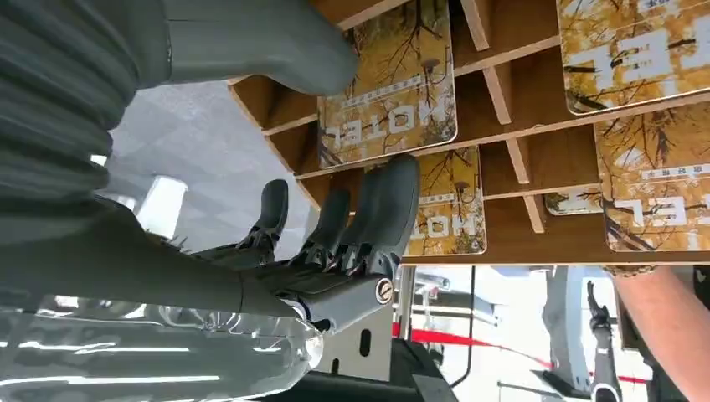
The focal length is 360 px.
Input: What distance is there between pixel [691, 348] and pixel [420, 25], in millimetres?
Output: It's about 484 millimetres.
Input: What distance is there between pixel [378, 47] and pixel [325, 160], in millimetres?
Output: It's about 41 millimetres.
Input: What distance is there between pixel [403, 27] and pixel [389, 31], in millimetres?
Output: It's about 5 millimetres.
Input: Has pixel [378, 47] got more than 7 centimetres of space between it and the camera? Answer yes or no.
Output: yes
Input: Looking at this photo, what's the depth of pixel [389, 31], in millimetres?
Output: Roughly 116 millimetres.
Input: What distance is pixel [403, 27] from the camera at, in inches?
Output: Roughly 4.5 inches.
